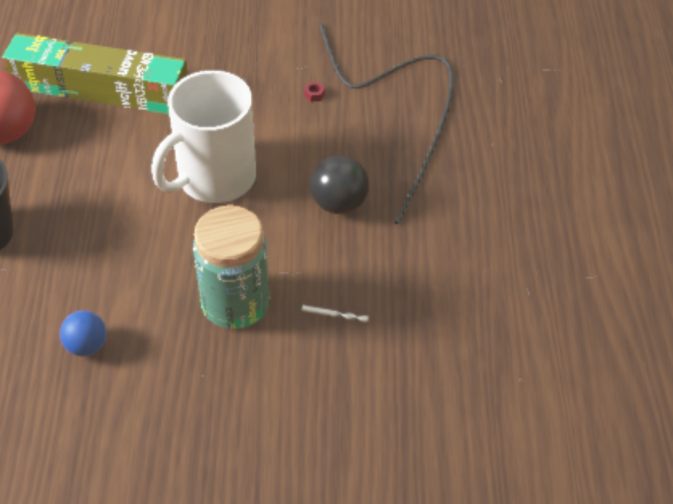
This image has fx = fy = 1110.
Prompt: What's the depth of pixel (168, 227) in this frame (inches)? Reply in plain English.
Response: Maybe 41.8 inches.

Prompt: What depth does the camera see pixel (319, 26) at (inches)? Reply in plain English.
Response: Looks like 48.6 inches.

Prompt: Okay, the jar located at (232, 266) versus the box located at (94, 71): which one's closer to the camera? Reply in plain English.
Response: The jar is in front.

